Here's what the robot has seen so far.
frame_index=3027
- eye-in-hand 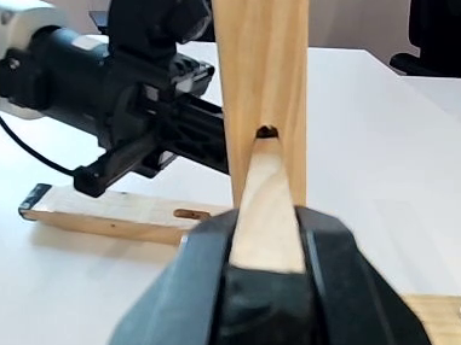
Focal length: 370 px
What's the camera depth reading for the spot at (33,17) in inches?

That's 7.9 inches.

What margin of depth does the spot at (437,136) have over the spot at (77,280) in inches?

9.0 inches farther.

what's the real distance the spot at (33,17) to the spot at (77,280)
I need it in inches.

Somewhere around 6.4 inches.

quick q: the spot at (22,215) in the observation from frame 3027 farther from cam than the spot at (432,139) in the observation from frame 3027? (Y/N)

N

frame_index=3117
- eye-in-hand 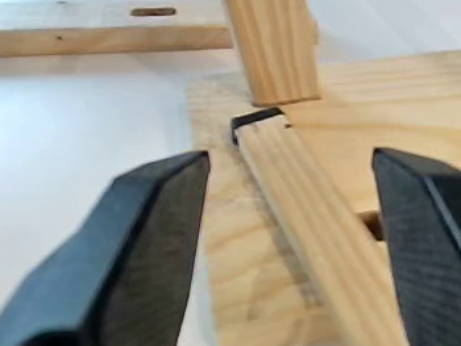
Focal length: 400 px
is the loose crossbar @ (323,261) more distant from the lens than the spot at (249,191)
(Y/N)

N

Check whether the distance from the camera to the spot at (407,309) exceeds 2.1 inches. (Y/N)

Y

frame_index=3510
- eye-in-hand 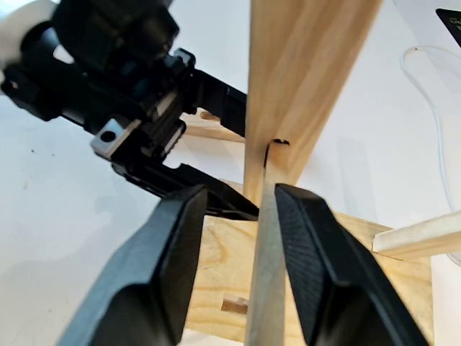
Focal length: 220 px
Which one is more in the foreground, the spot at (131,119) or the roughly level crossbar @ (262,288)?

The roughly level crossbar @ (262,288) is the nearer one.

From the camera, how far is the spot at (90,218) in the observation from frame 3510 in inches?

Maybe 8.4 inches.

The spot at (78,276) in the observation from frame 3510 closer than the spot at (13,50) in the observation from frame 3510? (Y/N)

N

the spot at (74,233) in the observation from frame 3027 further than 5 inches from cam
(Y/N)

Y

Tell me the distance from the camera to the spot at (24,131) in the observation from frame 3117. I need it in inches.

8.8 inches.

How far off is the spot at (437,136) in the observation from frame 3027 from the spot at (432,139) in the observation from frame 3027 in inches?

Approximately 0.4 inches.

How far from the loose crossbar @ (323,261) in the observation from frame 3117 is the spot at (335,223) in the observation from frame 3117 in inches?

Straight line: 0.6 inches.

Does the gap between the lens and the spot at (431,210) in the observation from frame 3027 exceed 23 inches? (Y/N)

N

